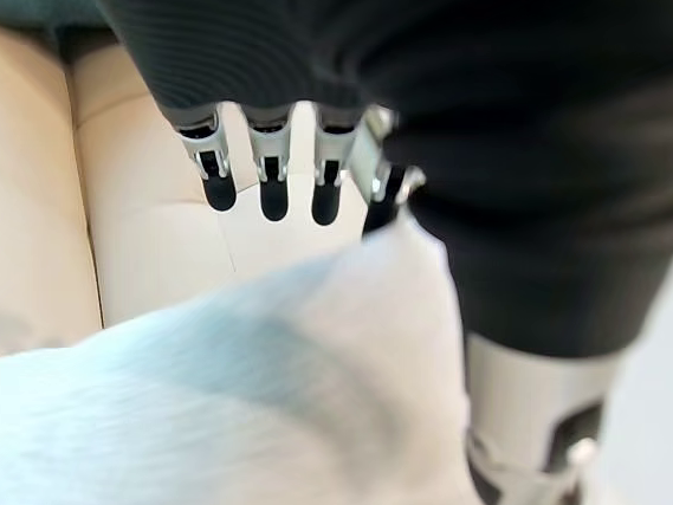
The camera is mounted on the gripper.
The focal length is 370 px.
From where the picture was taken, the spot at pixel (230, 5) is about six centimetres away.
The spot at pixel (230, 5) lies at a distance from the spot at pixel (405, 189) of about fifteen centimetres.
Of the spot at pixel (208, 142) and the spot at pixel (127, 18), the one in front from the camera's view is the spot at pixel (127, 18).
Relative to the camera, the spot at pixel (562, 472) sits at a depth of nine centimetres.
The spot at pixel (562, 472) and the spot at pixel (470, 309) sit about five centimetres from each other.
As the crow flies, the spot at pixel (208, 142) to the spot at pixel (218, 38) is eight centimetres.
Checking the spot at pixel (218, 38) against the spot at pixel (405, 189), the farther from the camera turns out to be the spot at pixel (405, 189).
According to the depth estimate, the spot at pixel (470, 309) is eight centimetres from the camera.
